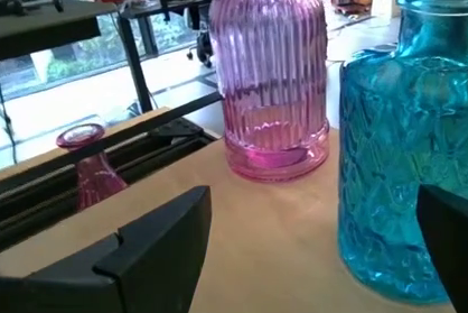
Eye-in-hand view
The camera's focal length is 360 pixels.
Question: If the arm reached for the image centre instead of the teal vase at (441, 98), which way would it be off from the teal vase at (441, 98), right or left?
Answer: left

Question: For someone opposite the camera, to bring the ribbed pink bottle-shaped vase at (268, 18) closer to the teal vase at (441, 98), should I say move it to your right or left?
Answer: left

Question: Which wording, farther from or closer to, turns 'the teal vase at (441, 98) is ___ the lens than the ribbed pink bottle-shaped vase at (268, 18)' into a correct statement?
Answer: closer to

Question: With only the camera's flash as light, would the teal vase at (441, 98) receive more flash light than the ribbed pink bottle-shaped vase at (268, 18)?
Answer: yes

